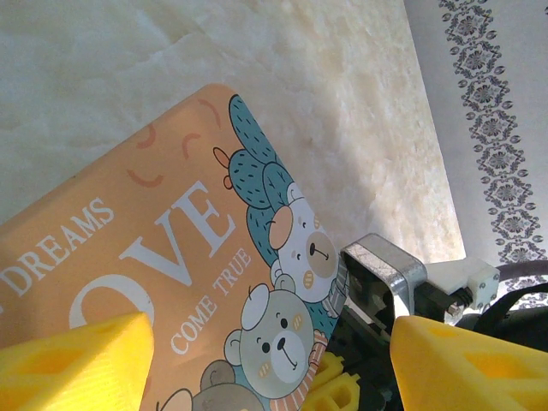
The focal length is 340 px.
(1) How far does the camera sit from the spot at (300, 89)? [centimetres] Digits only.
Solution: 30.9
(2) Find the distance between the spot at (223, 261) and the camera. [centimetres] Digits only.
Solution: 13.0
(3) Depth of the spot at (335, 260) from the viewer? [centimetres] Digits only.
Solution: 18.1
(4) From this vantage point, how far off is the spot at (344, 332)? [centimetres] Digits only.
Solution: 20.8
(5) Could you estimate how far the spot at (265, 183) is from the camera? [centimetres] Digits only.
Solution: 15.6
(6) Need depth of the spot at (21, 80) from the camera. [centimetres] Digits only.
Solution: 15.2
